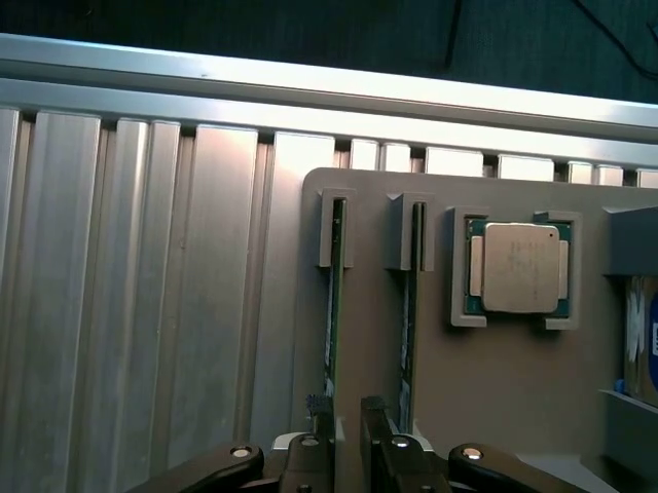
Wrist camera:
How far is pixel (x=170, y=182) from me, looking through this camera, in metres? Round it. The camera is 0.21 m from pixel (x=170, y=182).
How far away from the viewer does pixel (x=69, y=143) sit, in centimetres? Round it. It's 20 cm away.
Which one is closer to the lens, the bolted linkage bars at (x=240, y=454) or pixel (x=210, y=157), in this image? The bolted linkage bars at (x=240, y=454) sits closer.
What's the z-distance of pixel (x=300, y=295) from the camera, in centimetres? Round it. Somewhere near 20 cm.
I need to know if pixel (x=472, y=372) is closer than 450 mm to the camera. yes
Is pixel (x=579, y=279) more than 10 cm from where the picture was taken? yes
